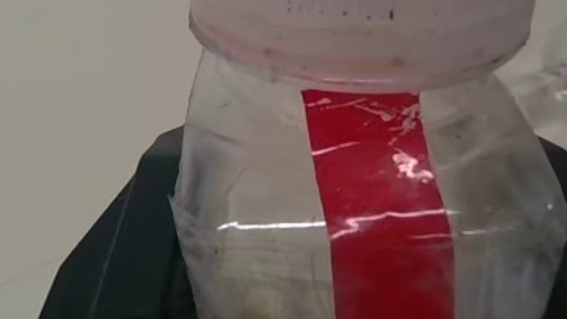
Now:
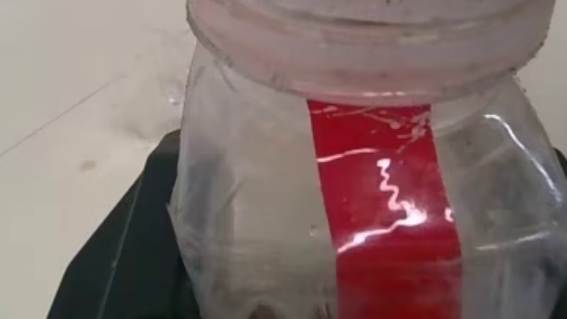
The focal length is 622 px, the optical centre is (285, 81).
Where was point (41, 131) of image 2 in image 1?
hidden
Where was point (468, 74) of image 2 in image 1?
moved
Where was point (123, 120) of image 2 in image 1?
hidden
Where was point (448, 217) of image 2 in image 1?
moved
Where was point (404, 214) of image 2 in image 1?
moved
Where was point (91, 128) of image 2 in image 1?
hidden
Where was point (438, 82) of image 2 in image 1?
moved
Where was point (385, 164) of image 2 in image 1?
moved
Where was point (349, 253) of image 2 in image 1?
moved
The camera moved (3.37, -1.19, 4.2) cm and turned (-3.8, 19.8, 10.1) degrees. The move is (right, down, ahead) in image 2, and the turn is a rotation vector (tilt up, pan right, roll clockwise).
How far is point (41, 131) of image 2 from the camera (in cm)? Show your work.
In image 1: hidden, so can't triangulate
Depth by eye ≈ 31.3 cm
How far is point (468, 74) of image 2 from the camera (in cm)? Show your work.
In image 1: it moved, so can't triangulate
Depth by eye ≈ 5.9 cm
